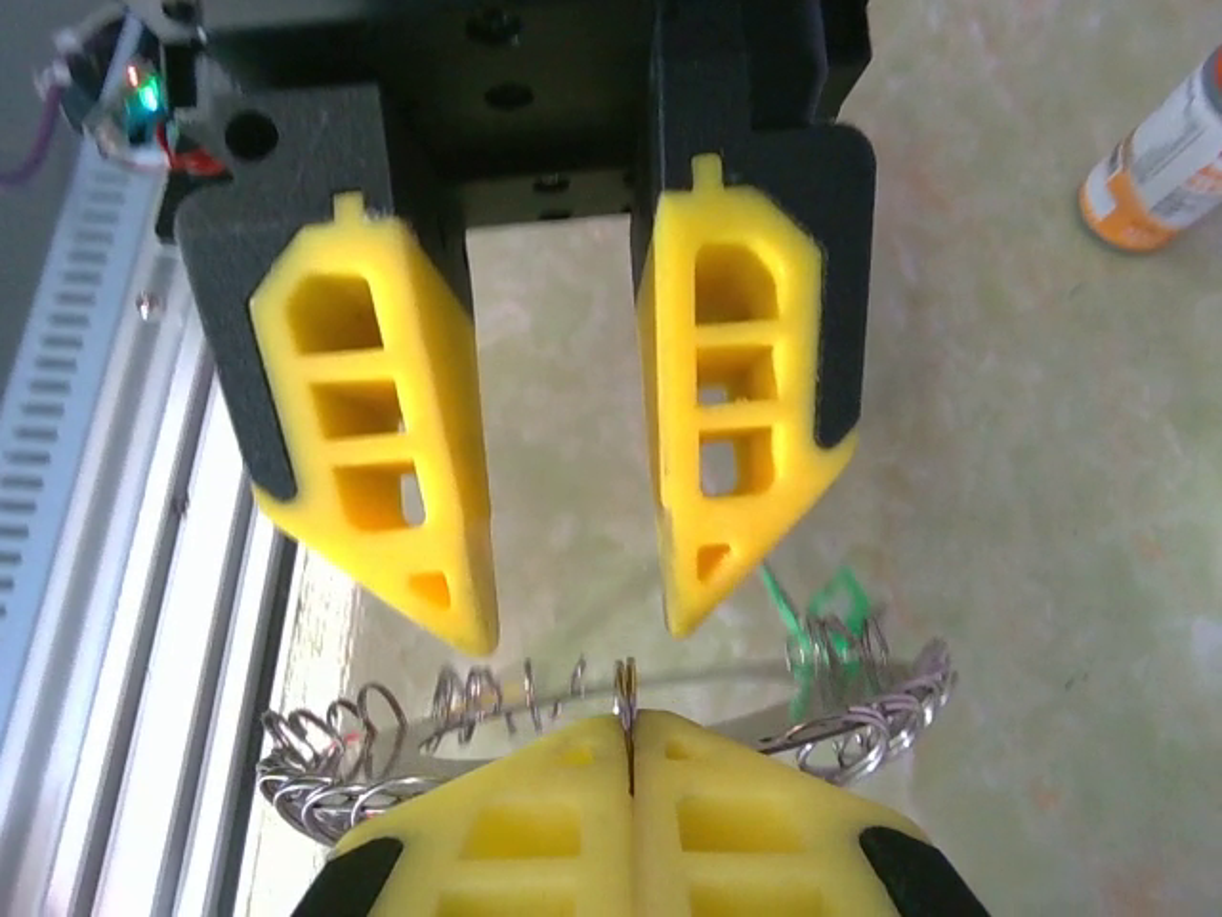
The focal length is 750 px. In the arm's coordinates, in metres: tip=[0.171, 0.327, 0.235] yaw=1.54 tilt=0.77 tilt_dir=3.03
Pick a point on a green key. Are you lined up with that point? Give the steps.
Green key: pixel (820, 608)
Spot straight below the gripper: (587, 731)
Error right in the picture ≈ 0.101 m
Error up in the picture ≈ 0.048 m
Picture right, in the arm's axes = (cos(yaw), sin(yaw)) = (cos(1.54), sin(1.54)) = (0.031, 1.000)
Picture up, in the arm's axes = (-sin(yaw), cos(yaw)) = (-1.000, 0.031)
Move = error right * picture right + error up * picture up = 0.101 * (0.031, 1.000) + 0.048 * (-1.000, 0.031) = (-0.045, 0.102) m
Goal = tip + move = (0.171, 0.327) + (-0.045, 0.102) = (0.126, 0.429) m
Distance to move = sqrt((-0.045)^2 + 0.102^2) = 0.111 m
Lined up (within 0.02 m)? 0.111 >= 0.02, so no
